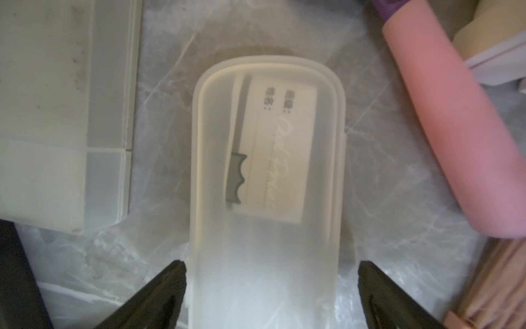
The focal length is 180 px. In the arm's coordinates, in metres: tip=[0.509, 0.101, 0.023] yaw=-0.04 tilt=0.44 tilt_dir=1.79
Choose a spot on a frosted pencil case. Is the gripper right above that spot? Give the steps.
Frosted pencil case: at (267, 171)
Going straight down, the gripper lands at: (268, 256)
Error right in the image ≈ -0.001 m
Error up in the image ≈ 0.047 m
Image right, in the arm's axes = (cos(yaw), sin(yaw)) = (cos(-0.04), sin(-0.04)) = (0.999, -0.040)
Image up, in the arm's axes = (-sin(yaw), cos(yaw)) = (0.040, 0.999)
Move = error right · image right + error up · image up = -0.001 · (0.999, -0.040) + 0.047 · (0.040, 0.999) = (0.001, 0.047) m
Target = tip + move = (0.509, 0.101) + (0.001, 0.047) = (0.510, 0.148) m
Distance to move = √(0.001² + 0.047²) = 0.047 m
Lined up (within 0.02 m)? 0.047 ≥ 0.02, so no
